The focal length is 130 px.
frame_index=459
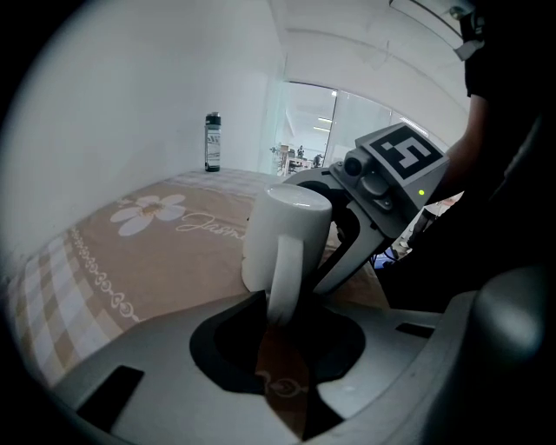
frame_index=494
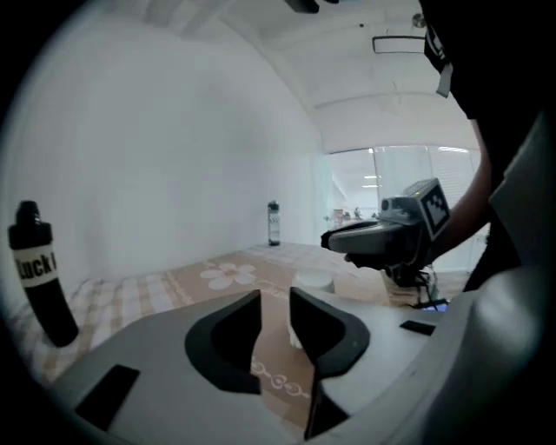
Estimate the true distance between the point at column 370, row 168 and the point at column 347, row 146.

Looks like 66.7 cm.

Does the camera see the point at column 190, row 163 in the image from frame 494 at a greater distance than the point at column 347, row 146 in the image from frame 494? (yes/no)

no

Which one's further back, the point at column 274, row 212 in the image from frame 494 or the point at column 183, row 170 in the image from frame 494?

I think the point at column 274, row 212 in the image from frame 494.

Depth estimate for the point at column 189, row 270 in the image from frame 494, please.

It's roughly 38.9 cm from the lens.

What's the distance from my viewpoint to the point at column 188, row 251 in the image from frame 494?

Close to 44.4 cm.

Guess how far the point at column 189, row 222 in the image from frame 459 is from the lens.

19.8 cm, roughly.

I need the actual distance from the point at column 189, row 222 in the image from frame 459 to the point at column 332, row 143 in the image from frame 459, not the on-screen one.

About 301.1 cm.

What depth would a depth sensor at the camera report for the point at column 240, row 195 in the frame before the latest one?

That's 33.1 cm.

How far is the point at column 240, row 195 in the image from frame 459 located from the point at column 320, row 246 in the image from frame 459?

28.5 cm

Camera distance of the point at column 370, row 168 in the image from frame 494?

About 227.9 cm from the camera.

